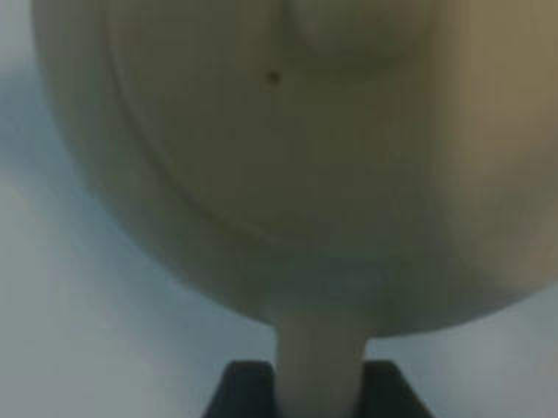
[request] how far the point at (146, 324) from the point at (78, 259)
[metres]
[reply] Around 0.029 metres, point to point.
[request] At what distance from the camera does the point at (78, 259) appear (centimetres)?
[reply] About 27.9 centimetres from the camera.
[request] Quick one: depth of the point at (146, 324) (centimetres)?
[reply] Roughly 27.6 centimetres from the viewpoint.
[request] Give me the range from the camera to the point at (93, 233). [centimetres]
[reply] 27.5 centimetres.
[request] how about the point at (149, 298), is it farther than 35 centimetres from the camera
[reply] nope
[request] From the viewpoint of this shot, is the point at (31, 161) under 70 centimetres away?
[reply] yep
